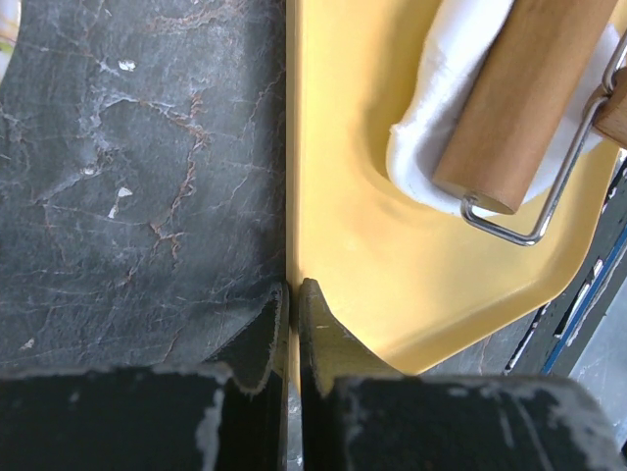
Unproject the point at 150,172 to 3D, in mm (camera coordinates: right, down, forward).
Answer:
(-44, -17, 111)

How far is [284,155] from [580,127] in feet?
0.337

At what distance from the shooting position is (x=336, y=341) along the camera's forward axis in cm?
9.1

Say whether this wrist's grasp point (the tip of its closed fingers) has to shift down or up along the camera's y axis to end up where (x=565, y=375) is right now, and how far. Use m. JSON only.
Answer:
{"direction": "down", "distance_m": 0.104}

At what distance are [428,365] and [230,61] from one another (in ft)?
0.552

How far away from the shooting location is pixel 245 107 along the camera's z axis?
12.1 centimetres

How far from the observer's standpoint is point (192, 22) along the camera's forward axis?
0.105 m

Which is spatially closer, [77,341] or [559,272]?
[77,341]

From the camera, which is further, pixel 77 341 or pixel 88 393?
pixel 77 341

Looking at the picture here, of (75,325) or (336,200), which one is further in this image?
(336,200)

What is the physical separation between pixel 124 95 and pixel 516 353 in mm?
302

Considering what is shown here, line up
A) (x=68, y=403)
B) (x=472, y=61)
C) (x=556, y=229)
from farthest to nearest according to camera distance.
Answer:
1. (x=556, y=229)
2. (x=472, y=61)
3. (x=68, y=403)

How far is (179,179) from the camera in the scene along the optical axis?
0.117m

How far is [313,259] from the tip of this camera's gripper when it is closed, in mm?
14

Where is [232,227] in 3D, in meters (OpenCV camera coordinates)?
(-0.025, -0.003, 0.132)

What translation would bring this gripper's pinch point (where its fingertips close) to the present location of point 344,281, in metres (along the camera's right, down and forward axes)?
(0.019, -0.001, 0.019)

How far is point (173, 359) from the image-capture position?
0.136m

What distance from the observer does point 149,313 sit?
125 millimetres

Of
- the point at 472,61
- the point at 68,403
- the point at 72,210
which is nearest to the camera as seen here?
the point at 68,403

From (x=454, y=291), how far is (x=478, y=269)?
0.019 m

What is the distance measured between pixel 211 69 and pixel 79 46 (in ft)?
0.103

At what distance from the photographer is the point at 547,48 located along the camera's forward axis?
131 mm

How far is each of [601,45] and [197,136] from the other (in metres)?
0.138

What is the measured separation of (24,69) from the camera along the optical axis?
8.8cm

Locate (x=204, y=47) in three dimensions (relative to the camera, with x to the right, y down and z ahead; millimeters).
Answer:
(-28, -49, 108)

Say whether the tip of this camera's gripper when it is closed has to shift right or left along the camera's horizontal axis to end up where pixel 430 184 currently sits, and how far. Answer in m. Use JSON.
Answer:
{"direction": "right", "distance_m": 0.049}

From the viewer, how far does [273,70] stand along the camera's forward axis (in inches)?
4.80
